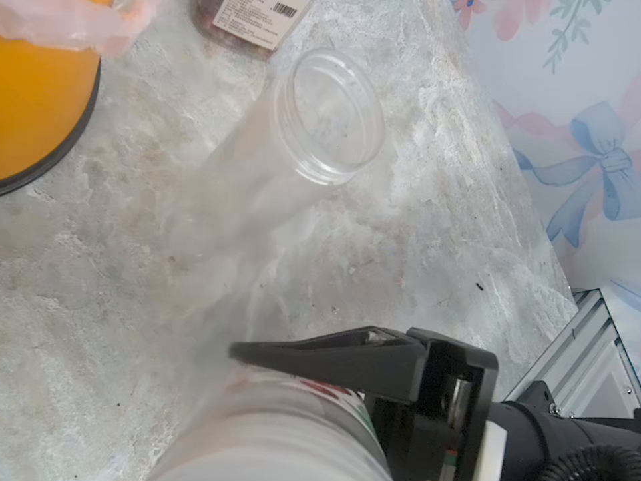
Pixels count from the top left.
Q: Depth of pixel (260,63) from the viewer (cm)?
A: 41.8
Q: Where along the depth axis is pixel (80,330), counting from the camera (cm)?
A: 26.7
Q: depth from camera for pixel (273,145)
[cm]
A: 19.9
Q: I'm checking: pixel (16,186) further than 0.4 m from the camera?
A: nope
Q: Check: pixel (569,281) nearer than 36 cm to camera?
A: nope
